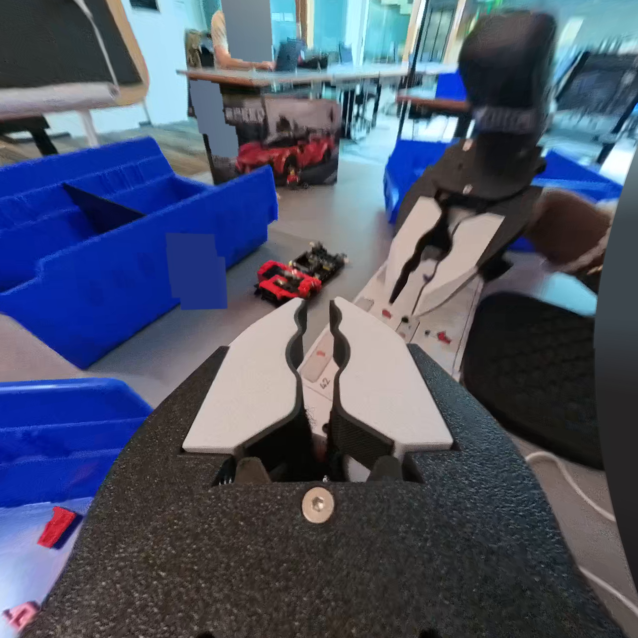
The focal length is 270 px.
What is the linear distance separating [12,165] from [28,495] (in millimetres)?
332

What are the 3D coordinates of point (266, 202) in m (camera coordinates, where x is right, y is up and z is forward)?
(-0.068, 0.150, 0.345)

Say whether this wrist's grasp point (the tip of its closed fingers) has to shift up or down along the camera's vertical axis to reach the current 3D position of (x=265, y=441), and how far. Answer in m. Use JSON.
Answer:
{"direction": "down", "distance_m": 0.039}

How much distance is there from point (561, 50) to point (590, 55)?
412.2 centimetres

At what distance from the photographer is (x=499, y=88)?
0.158 metres

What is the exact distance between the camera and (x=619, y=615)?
0.462ft

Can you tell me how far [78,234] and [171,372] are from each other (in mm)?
262

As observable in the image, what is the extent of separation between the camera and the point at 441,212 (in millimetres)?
218

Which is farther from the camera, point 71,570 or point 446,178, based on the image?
point 446,178

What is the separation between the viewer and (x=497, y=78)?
5.99 inches

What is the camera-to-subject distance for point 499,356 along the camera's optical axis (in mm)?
242

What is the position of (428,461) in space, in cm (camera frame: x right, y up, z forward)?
(2.5, -3.2, 6.0)

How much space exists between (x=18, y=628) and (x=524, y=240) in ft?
1.917

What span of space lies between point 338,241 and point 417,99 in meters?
1.571

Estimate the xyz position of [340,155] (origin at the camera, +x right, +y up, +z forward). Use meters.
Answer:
(0.265, 1.993, 3.259)

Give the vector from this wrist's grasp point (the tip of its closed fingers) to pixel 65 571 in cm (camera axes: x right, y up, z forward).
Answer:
(-4.3, -5.2, -9.9)

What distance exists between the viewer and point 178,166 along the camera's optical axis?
2.739 meters

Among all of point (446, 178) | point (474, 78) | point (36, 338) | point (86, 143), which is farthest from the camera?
point (86, 143)

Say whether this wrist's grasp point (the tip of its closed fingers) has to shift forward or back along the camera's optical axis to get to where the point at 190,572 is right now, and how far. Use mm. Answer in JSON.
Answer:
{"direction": "back", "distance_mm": 102}

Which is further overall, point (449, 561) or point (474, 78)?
point (474, 78)

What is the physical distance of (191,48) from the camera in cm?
244.7

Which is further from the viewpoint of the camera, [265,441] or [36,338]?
[36,338]

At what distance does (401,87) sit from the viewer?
4.161 m

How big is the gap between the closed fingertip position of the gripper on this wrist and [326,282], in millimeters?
201

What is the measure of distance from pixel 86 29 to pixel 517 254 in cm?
64.0

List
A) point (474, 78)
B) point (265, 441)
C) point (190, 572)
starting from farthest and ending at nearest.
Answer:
point (474, 78) > point (265, 441) > point (190, 572)

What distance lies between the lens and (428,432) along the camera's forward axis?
2.61 inches
